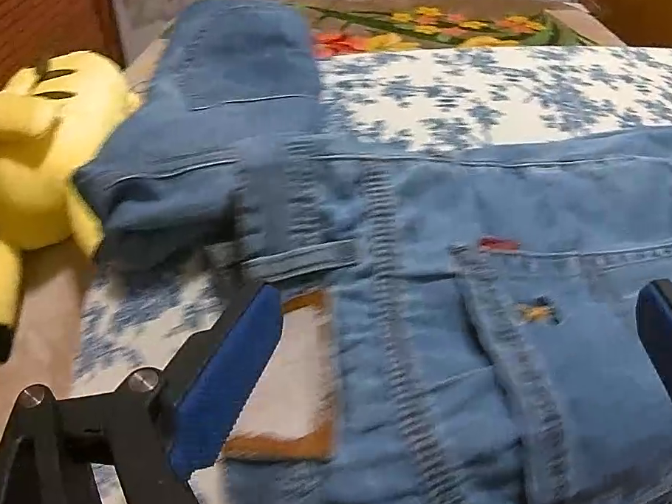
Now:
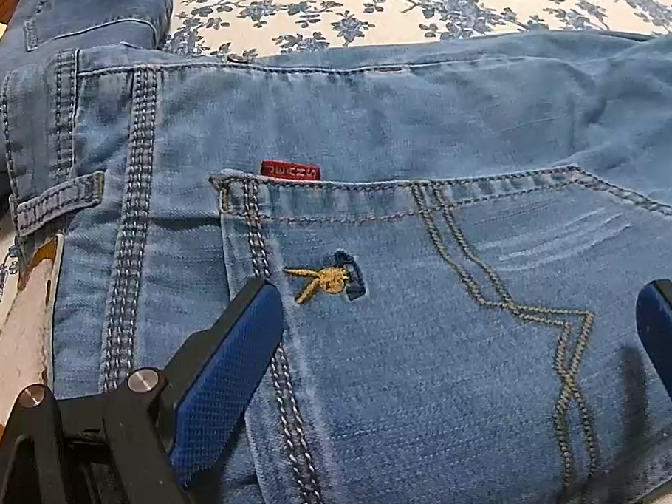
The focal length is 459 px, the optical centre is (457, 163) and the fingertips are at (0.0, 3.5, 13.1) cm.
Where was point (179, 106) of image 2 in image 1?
[406, 190]
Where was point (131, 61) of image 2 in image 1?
[358, 150]
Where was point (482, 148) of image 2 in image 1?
[616, 228]
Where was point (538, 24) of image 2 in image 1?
[632, 115]
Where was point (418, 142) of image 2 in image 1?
[573, 223]
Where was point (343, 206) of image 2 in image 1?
[535, 268]
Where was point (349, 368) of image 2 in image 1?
[568, 371]
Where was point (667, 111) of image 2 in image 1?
out of view
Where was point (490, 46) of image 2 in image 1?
[610, 145]
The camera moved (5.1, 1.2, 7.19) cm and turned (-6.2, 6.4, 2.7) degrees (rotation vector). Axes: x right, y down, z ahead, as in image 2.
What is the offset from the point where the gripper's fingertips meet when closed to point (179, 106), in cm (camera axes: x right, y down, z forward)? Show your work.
Same point in image 1: (406, 190)
Lens distortion: too large to triangulate
Estimated depth ≈ 14.2 cm
Right of the camera ≈ -10.0 cm
Down from the camera ≈ -2.1 cm
Offset = (right, down, depth) - fingertips = (-10.0, -2.1, 14.2) - (0.0, 3.5, 13.1) = (-10.0, -5.6, 1.1) cm
Is that point where the fingertips would close? no
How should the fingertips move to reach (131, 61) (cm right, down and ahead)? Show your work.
Same point in image 1: (358, 150)
Lens distortion: too large to triangulate
Estimated depth ≈ 14.0 cm
Right of the camera ≈ -12.5 cm
Down from the camera ≈ -3.9 cm
Offset = (right, down, depth) - fingertips = (-12.5, -3.9, 14.0) - (0.0, 3.5, 13.1) = (-12.5, -7.4, 0.9) cm
Is that point where the fingertips would close? no
